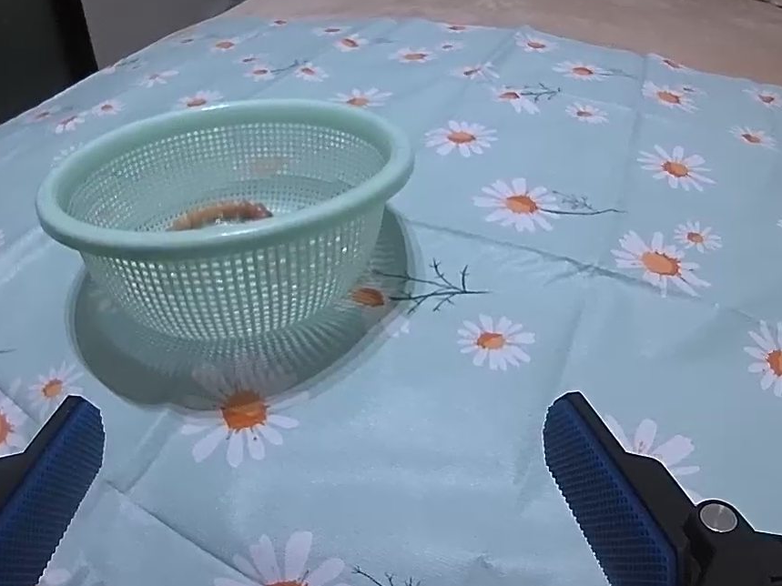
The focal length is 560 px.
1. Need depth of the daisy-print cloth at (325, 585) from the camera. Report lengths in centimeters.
18.9
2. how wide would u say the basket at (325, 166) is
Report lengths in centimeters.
14.2
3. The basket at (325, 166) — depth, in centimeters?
37.9
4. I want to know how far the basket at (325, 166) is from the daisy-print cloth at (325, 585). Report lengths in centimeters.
26.5
